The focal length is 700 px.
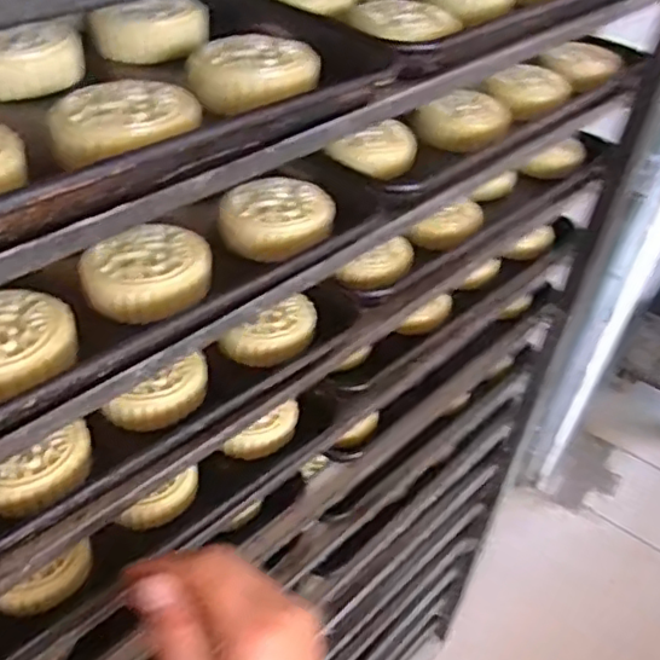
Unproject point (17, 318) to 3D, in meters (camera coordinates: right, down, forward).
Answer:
(-0.160, -0.006, 0.351)

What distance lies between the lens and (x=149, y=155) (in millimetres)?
298

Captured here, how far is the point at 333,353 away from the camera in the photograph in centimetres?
50.5

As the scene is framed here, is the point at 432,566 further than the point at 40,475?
Yes

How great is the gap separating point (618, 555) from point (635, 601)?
4.14 inches

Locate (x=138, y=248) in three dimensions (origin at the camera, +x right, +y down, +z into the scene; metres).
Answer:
(-0.112, -0.048, 0.403)

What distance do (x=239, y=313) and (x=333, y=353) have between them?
0.419ft

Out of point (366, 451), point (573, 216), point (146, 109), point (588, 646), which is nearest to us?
point (146, 109)

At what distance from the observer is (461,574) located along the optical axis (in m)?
1.194

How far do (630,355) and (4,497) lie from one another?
1.831 metres

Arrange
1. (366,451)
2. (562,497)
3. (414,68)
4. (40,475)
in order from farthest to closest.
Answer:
(562,497)
(366,451)
(414,68)
(40,475)

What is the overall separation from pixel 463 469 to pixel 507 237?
40.2 cm

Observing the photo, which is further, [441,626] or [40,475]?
[441,626]

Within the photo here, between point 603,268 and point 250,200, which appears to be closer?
point 250,200

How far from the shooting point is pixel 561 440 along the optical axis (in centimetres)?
176.2

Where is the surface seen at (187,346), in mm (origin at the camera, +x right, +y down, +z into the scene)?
(-77, 9, 377)

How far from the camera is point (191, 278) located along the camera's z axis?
395 mm

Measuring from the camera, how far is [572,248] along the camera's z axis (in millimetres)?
778

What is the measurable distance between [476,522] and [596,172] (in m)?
0.599

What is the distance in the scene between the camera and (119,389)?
1.138 ft

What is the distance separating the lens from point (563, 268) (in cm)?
79.5

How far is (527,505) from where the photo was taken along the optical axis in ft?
5.796
